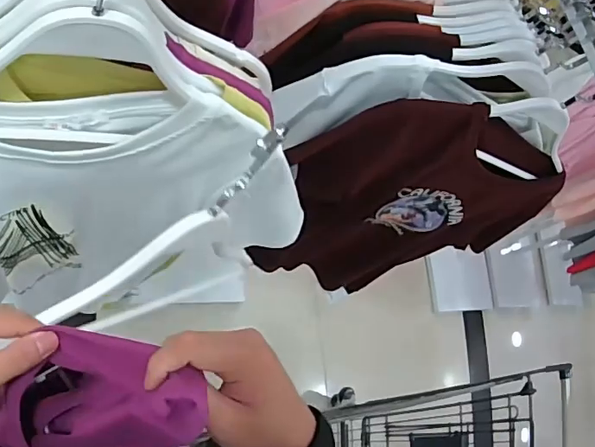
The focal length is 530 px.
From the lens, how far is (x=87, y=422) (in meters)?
0.337

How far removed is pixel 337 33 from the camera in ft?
2.095

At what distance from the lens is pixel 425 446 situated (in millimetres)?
1150

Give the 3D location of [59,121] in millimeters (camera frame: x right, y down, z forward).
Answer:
(-188, -88, 399)

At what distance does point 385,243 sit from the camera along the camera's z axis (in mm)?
948

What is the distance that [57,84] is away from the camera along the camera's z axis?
14.96 inches

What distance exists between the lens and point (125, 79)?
1.350ft

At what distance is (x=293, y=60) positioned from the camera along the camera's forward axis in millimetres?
678

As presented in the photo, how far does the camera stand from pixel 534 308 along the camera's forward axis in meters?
2.511

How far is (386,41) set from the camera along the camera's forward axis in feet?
2.066
